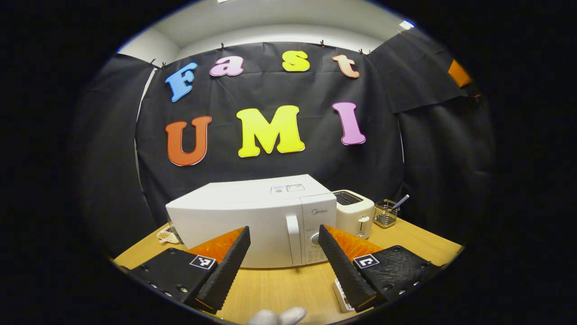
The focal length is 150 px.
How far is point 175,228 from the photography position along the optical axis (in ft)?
0.788

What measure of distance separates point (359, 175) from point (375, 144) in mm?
243

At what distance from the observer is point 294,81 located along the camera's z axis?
721 millimetres

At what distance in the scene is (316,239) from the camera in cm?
26.4

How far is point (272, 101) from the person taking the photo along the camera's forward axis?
0.712 m

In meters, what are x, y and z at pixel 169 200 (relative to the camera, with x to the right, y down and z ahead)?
(-0.667, 0.226, 0.593)

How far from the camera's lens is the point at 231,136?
679 millimetres

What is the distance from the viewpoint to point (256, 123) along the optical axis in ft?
2.297

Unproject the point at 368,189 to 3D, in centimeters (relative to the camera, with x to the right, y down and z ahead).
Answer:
(49.0, 16.4, 74.9)

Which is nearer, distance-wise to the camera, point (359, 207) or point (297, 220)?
point (297, 220)

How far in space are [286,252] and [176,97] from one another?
3.356 ft

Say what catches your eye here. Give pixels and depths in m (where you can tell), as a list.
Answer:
- microwave [252, 223]: 0.249 m
- handle [293, 239]: 0.243 m
- wire basket [387, 213]
- table [284, 286]
- tray [341, 295]
- toaster [355, 218]: 0.326 m

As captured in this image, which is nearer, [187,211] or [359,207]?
[187,211]

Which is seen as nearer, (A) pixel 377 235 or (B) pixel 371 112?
(A) pixel 377 235

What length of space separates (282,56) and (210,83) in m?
0.505

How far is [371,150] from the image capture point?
0.740m

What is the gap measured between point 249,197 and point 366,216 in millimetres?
310

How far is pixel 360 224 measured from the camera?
12.88 inches
